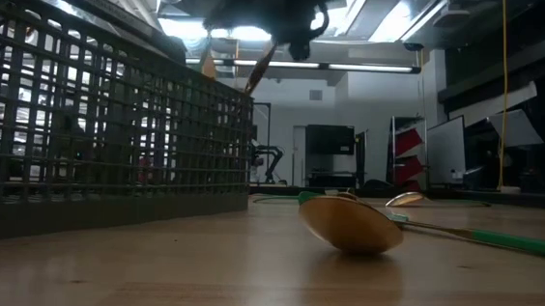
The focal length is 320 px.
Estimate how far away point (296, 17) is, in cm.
29.4
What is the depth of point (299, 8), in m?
0.298
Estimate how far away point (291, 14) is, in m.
0.287
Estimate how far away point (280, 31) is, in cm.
30.2
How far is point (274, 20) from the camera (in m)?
0.293
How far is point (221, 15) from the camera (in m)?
0.366
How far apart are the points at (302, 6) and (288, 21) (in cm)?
2.9
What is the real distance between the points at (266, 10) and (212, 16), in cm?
10.7
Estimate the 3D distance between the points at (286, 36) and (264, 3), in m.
0.036
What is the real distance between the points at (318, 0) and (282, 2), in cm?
6.9
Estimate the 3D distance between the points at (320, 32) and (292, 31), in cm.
3.3
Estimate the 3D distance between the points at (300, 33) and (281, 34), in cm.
1.8
